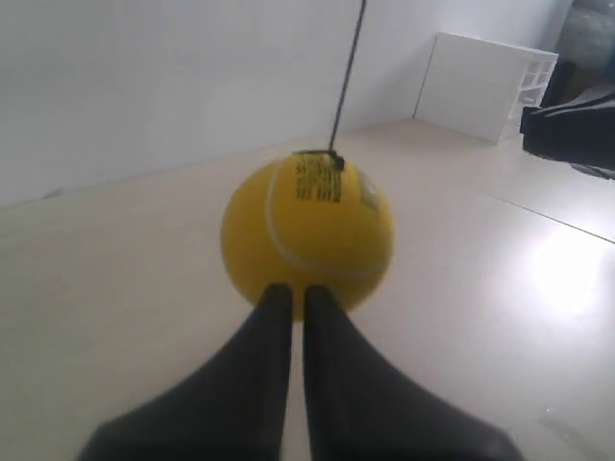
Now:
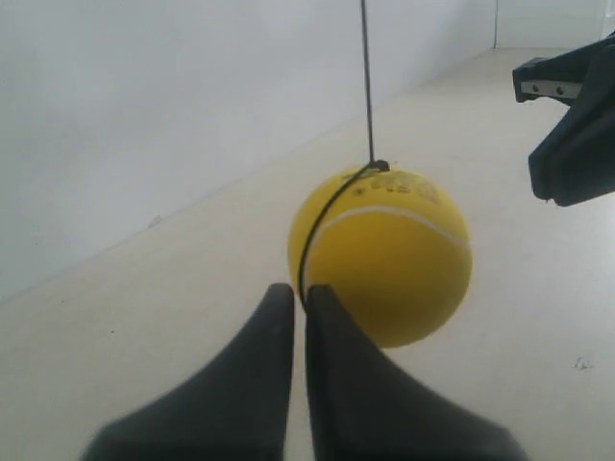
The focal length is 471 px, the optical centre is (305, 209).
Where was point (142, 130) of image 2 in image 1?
[68, 94]
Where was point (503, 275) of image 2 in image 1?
[392, 313]
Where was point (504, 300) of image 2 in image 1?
[389, 335]
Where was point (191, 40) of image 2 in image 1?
[144, 22]
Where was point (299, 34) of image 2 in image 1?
[250, 49]
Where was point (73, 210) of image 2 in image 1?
out of view
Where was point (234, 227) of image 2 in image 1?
[143, 217]
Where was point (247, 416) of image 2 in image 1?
on the gripper
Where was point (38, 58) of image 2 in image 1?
out of view
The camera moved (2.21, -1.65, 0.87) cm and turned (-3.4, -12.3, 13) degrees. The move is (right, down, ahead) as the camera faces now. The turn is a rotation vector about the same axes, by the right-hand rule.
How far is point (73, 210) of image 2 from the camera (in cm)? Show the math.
Match in image 1: out of view, so can't triangulate
Depth by eye ≈ 54.4 cm
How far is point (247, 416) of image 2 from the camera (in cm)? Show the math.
Match in image 1: it moves with the camera, so can't triangulate
Depth by eye ≈ 5.9 cm
